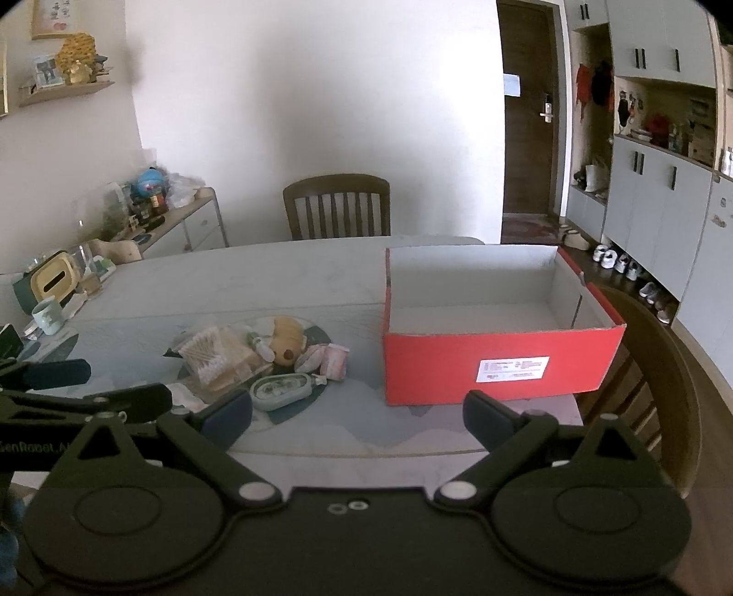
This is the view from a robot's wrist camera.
**Question:** Depth reading at the surface at x=124, y=415? [cm] Format: JSON
**Answer:** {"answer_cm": 13.2}

**Question:** How far is the surface at x=348, y=320 away from the surface at x=407, y=186? [cm] Format: JSON
**Answer:** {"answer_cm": 99.7}

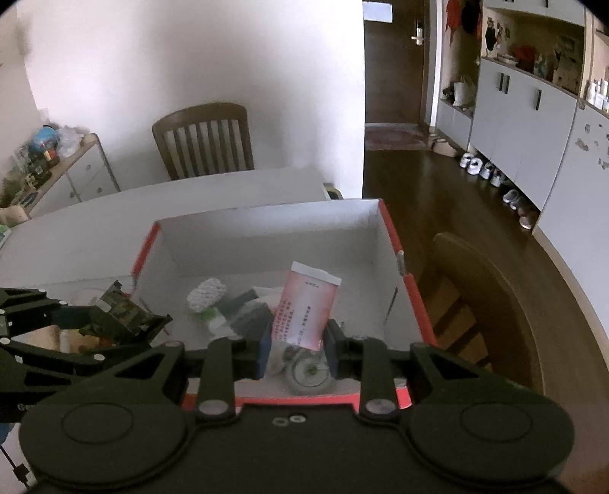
**Question:** Depth reading at the surface at x=159, y=86? [cm] Format: JSON
**Answer:** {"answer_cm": 93.3}

**Question:** How far is the surface at x=286, y=58 away from the surface at x=393, y=414? [cm] Format: JSON
**Answer:** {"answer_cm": 121.1}

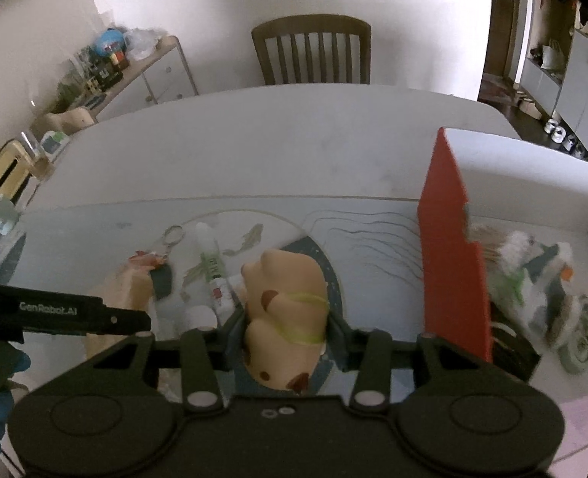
**Question:** Depth reading at the surface at x=214, y=259? [cm] Format: JSON
**Answer:** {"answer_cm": 26.7}

**Question:** How far is the surface at x=378, y=182 away from the surface at x=465, y=53? [cm] Format: JSON
**Answer:** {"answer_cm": 102.9}

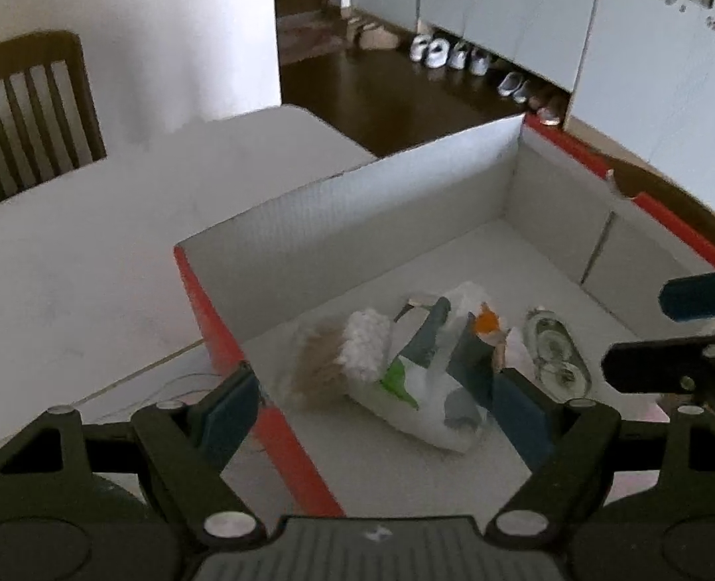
**Question:** Depth reading at the surface at x=473, y=53? [cm] Format: JSON
**Answer:** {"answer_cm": 219.2}

**Question:** How far is the surface at x=21, y=60 away from the surface at x=473, y=53? [cm] Format: JSON
**Answer:** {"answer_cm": 202.1}

